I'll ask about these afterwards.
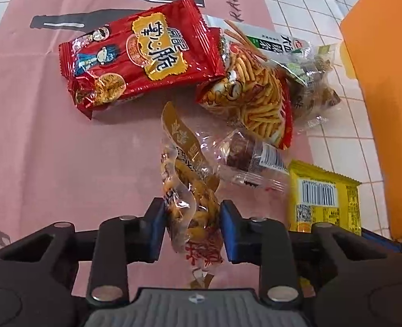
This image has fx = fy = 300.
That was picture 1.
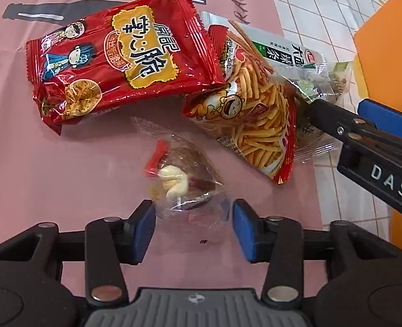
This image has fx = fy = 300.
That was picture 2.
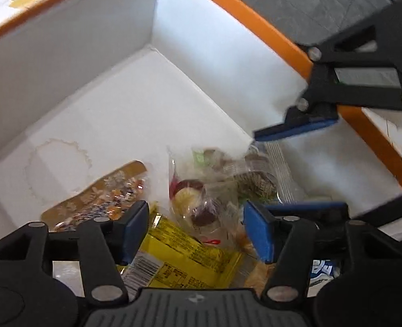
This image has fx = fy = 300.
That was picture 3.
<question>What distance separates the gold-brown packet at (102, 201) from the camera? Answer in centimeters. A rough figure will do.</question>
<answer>19 cm</answer>
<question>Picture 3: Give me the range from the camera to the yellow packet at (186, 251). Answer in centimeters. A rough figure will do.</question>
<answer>18 cm</answer>
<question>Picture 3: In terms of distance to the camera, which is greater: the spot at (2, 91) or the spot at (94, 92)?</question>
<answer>The spot at (94, 92)</answer>
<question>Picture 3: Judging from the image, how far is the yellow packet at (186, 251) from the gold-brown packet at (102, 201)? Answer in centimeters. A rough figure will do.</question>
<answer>6 cm</answer>
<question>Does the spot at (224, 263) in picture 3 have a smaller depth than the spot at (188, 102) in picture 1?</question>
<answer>Yes</answer>
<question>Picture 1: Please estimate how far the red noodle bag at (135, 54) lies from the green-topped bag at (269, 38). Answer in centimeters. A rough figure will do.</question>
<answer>15 cm</answer>
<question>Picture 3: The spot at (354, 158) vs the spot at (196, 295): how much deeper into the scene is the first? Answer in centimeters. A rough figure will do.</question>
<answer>12 cm</answer>
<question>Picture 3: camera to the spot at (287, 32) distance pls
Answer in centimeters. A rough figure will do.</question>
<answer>93 cm</answer>
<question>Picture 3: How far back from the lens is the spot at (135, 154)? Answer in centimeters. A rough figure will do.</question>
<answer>23 cm</answer>
